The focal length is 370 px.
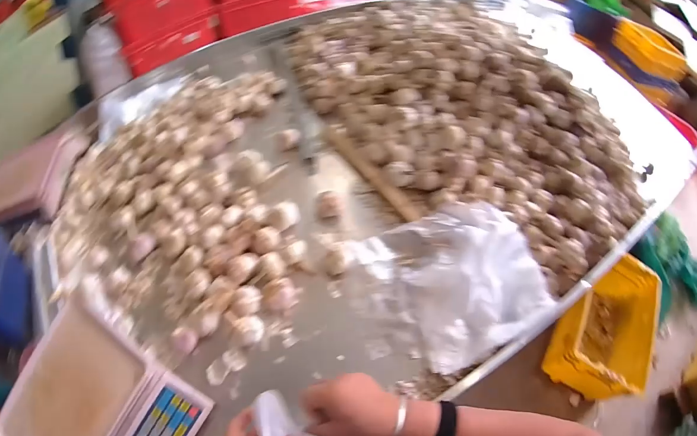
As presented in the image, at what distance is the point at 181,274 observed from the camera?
609 millimetres

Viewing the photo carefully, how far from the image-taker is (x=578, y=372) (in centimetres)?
102.5

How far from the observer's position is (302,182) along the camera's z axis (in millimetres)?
791

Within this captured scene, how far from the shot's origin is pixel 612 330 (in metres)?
1.229

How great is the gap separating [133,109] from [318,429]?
965mm

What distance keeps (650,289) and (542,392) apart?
66.9cm

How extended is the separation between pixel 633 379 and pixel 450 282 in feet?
3.329

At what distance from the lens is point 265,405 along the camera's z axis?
0.344m

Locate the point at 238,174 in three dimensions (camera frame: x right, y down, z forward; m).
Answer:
(-0.239, -0.099, 0.775)

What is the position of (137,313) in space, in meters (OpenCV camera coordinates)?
(-0.405, 0.170, 0.598)

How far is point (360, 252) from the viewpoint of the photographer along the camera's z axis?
25.82 inches

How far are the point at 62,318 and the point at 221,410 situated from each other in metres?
0.311

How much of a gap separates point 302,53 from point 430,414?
95.9 centimetres

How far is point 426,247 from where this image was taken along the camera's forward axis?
65.7cm

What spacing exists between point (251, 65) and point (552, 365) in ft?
4.858

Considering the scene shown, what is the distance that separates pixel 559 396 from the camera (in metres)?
1.137

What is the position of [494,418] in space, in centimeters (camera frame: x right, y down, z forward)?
(15.6, 20.3, 31.7)

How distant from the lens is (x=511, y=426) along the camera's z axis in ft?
1.001
